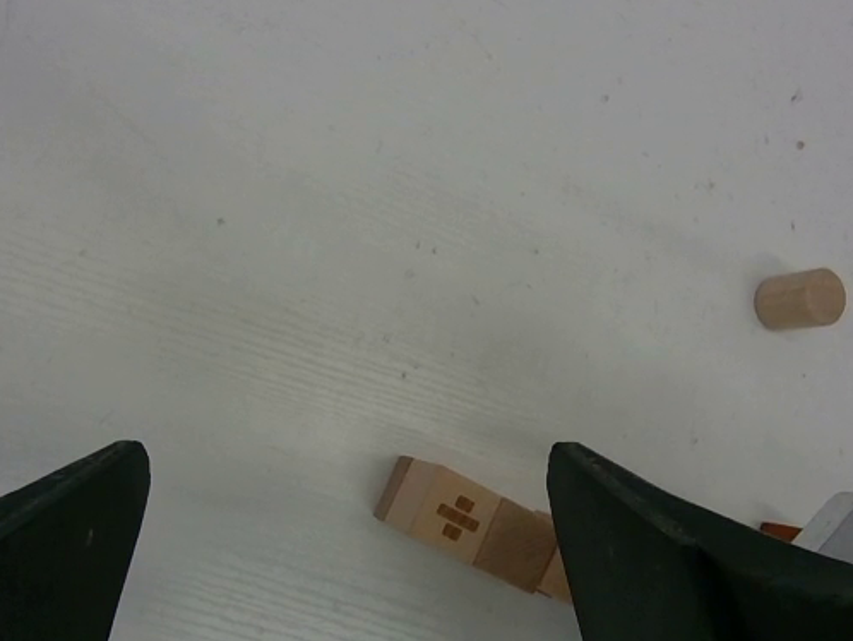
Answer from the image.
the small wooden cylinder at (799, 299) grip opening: 1.2 inches
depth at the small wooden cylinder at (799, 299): 13.4 inches
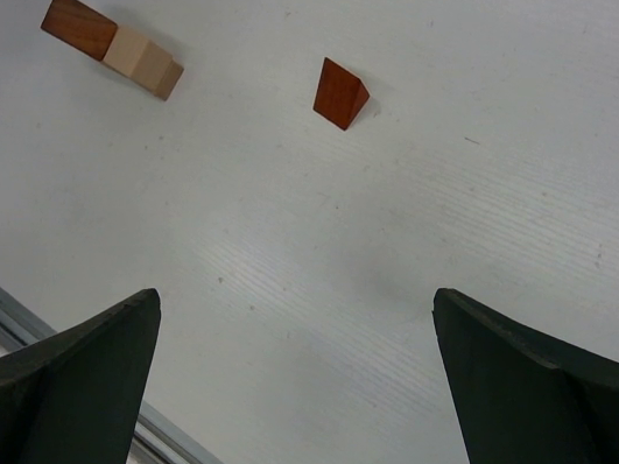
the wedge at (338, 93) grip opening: 1.3 inches
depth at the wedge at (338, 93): 11.4 inches
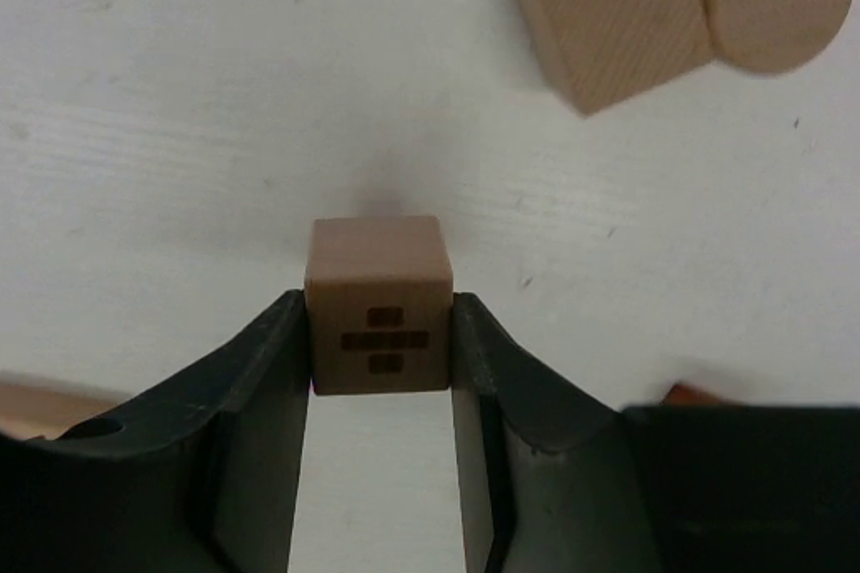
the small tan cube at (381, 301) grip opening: 1.1 inches
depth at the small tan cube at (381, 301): 5.1 inches
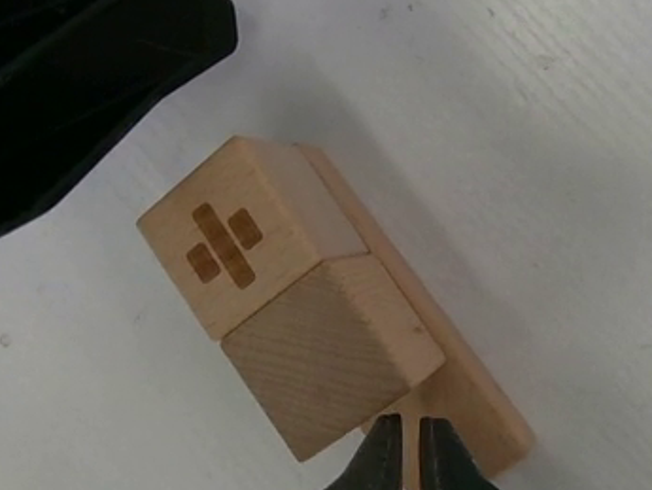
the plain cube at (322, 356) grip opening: 1.5 inches
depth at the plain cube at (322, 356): 5.6 inches
